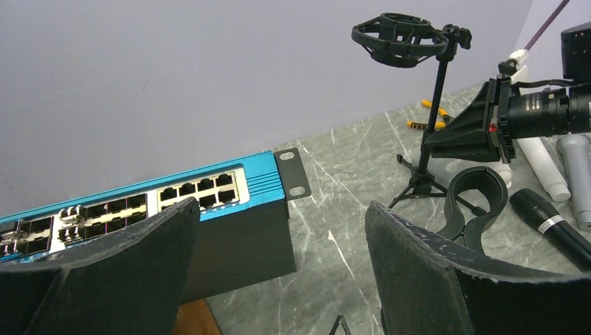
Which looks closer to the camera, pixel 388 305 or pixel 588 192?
pixel 388 305

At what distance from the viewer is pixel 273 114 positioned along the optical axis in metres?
0.673

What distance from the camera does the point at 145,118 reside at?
59.2cm

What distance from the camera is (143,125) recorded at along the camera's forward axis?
0.599 meters

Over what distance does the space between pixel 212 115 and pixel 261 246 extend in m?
0.403

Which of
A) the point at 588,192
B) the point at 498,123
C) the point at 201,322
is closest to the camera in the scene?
the point at 498,123

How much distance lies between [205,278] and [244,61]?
1.341 ft

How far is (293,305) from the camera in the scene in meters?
0.445

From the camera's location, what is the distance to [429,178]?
0.504m

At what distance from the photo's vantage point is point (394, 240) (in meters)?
0.107

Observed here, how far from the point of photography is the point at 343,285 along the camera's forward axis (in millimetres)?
457

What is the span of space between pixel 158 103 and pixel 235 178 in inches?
17.29

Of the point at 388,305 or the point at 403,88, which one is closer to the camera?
the point at 388,305

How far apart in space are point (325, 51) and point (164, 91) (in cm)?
33.0

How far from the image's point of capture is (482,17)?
67.8 cm

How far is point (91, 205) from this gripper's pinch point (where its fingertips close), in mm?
158

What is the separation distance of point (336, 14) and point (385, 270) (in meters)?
0.576

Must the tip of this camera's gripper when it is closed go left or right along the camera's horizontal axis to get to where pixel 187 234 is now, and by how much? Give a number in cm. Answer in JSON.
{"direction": "left", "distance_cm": 4.1}

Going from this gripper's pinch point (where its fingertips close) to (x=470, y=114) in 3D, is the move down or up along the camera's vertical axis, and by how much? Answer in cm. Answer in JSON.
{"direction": "up", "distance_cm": 9.4}

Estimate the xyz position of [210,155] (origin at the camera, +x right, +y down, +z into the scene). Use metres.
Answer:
(-0.193, -0.032, 0.686)

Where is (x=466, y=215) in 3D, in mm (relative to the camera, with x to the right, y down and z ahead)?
(294, 78, 512)

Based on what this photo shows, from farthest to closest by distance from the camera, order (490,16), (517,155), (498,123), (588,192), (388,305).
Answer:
(490,16) > (517,155) > (588,192) > (498,123) > (388,305)

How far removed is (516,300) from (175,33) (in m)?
0.586

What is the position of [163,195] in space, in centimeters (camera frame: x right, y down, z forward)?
(-9.8, 2.0, 22.3)

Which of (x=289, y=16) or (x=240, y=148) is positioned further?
(x=240, y=148)

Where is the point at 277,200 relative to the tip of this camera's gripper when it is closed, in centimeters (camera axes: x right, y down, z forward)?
(-0.6, 0.5, 6.7)

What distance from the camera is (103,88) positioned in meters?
0.535
